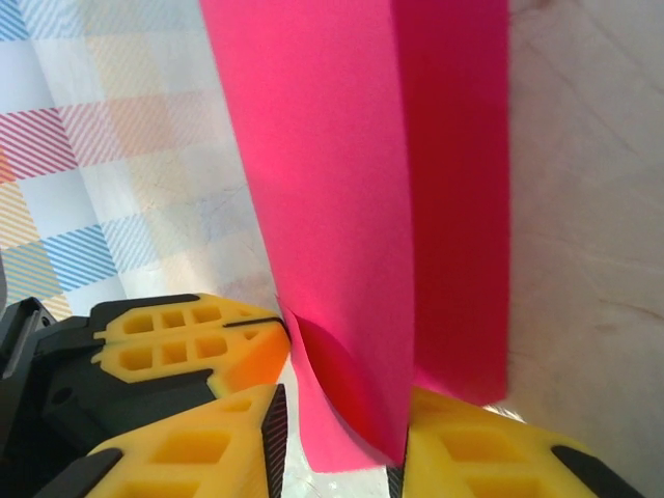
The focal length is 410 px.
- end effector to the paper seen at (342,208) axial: 2.2 cm.
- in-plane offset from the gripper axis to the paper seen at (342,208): Right by 0.2 cm, up by 3.9 cm.
